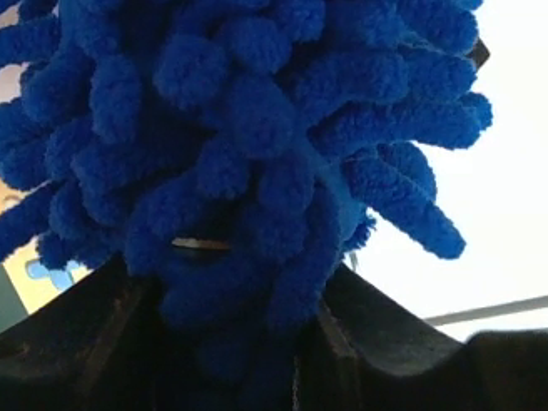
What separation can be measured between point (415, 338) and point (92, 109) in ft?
0.181

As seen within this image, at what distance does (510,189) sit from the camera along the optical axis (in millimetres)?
248

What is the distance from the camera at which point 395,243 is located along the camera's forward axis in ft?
0.835

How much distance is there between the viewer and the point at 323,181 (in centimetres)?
10.1

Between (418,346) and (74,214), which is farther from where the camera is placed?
(74,214)

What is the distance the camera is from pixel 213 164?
9.4 centimetres

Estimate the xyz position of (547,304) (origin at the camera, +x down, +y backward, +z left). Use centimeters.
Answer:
(3.9, -27.2, -10.8)

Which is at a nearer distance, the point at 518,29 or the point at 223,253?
the point at 223,253

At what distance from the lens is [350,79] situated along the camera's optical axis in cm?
9.3

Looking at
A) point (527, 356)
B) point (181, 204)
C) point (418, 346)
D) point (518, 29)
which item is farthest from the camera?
point (518, 29)

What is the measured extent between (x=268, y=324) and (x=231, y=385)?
0.45 inches

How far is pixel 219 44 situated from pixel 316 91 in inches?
0.60

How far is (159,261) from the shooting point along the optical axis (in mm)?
102

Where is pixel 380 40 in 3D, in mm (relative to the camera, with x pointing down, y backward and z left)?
(-24, -94, -15)

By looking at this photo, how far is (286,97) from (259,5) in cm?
1.3

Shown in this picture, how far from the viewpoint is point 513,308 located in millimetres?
272

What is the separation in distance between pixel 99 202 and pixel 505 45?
16.9 cm

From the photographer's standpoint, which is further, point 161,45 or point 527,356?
point 161,45

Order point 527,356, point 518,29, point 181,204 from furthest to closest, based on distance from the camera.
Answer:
point 518,29 → point 181,204 → point 527,356

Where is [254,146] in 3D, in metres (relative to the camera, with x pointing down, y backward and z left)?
(-0.008, -0.090, 0.003)

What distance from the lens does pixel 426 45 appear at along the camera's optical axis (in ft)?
0.337

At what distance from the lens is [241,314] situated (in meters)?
0.103

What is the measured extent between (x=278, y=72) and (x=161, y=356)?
49mm
